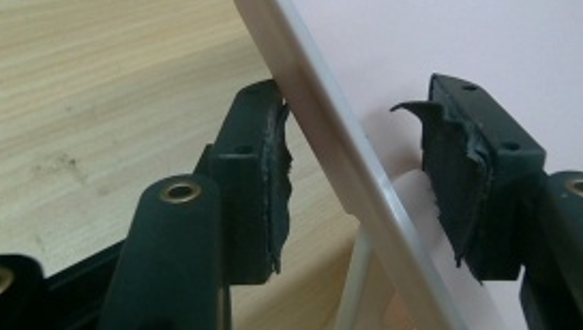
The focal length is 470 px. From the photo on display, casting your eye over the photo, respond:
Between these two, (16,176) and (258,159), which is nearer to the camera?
(258,159)

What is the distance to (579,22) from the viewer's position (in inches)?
6.45

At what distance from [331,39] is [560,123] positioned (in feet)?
0.278

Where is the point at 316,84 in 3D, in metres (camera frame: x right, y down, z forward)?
(0.005, -0.015, 0.087)

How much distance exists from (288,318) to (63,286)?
15.5 cm

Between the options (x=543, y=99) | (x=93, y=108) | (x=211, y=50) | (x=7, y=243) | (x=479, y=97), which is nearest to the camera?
(x=479, y=97)

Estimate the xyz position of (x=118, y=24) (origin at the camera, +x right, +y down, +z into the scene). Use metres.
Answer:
(-0.100, -0.082, 0.272)

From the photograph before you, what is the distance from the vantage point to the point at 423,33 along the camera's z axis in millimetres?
139

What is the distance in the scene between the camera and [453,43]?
143 millimetres

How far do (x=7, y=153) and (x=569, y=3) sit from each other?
0.249 meters

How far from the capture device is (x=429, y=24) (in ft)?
0.463

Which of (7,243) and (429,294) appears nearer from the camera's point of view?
(429,294)

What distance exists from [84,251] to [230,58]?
13.2cm

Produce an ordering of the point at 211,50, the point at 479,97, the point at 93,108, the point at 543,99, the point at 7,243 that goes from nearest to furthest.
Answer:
the point at 479,97, the point at 543,99, the point at 7,243, the point at 93,108, the point at 211,50

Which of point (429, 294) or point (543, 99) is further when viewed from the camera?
point (543, 99)

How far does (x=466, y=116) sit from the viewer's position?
86 millimetres

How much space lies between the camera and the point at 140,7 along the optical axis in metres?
0.282

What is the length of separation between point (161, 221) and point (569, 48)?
15.9cm

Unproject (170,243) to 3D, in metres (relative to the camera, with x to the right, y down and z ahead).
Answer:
(-0.016, 0.010, 0.064)

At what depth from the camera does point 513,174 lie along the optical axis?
0.074 m

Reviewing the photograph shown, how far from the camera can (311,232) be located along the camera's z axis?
0.766 ft

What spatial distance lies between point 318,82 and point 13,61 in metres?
0.222

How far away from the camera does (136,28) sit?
273mm
